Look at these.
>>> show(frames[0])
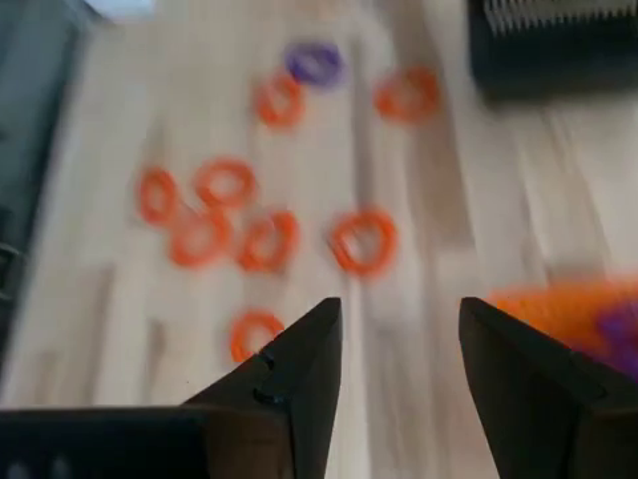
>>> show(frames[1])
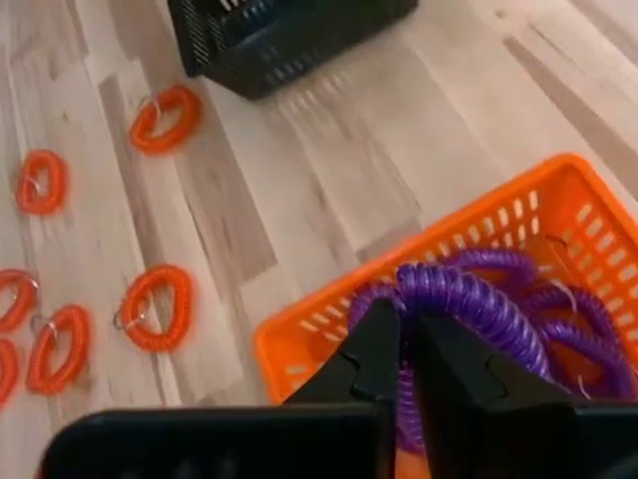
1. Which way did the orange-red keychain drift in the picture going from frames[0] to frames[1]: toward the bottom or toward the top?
toward the top
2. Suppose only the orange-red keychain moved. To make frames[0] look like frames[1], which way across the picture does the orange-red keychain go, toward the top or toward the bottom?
toward the top
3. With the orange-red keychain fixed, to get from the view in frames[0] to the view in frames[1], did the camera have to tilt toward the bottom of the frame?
yes
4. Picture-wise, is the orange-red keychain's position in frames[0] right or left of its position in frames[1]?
right
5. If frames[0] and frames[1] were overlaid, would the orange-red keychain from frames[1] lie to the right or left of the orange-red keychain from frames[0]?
left
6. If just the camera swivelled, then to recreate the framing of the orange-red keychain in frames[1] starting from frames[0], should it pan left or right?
right
